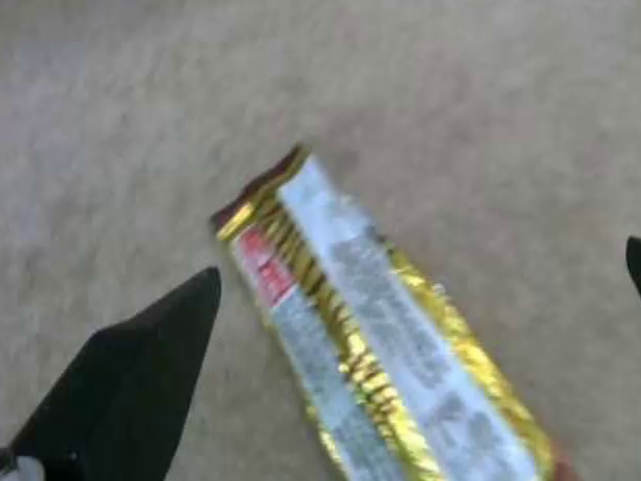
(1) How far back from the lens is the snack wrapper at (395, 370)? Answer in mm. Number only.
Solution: 209
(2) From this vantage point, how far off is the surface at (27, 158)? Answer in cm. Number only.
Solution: 27.0
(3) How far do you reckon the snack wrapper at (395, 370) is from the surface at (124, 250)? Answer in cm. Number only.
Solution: 12.9
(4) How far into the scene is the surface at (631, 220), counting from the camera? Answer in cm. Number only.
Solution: 23.2
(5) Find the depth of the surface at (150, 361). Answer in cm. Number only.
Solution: 10.0
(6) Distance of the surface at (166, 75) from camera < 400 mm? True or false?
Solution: True.
